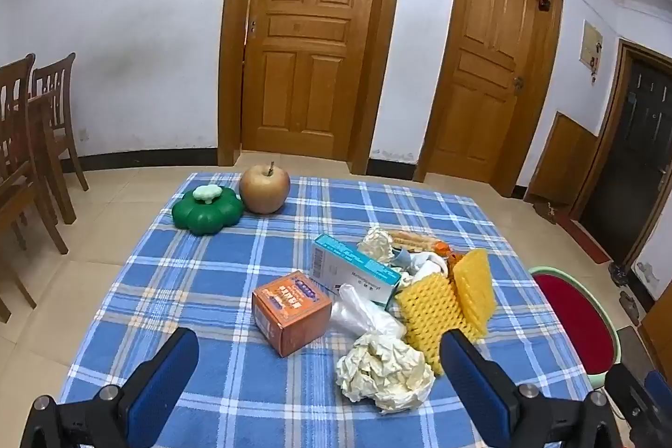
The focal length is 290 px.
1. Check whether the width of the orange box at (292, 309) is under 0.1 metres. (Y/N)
Y
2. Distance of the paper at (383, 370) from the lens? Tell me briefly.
0.177 metres.
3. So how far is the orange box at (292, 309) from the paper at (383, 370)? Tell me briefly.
Somewhere around 0.081 metres.
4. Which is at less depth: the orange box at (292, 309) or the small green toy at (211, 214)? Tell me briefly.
The orange box, I think.
